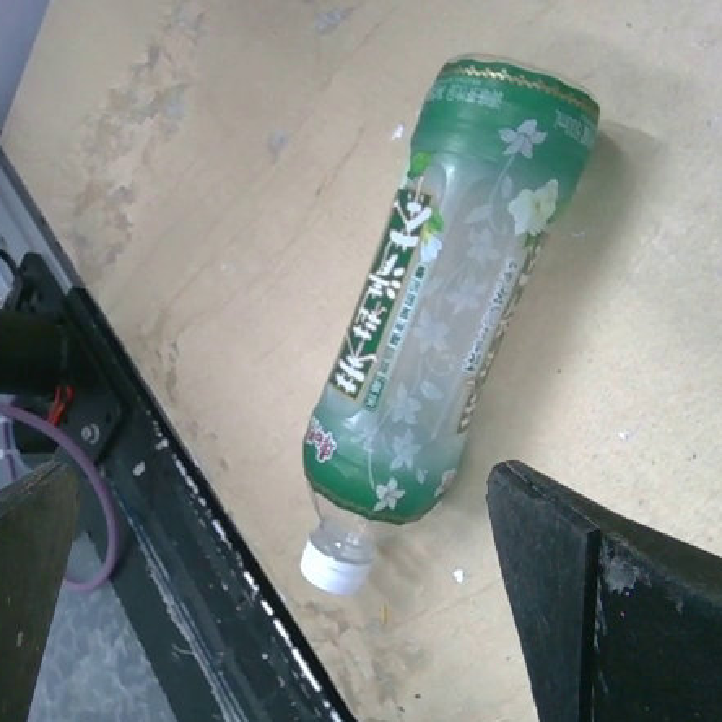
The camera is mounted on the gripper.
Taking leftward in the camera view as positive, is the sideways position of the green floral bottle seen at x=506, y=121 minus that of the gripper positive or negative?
negative

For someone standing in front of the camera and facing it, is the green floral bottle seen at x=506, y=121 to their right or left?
left

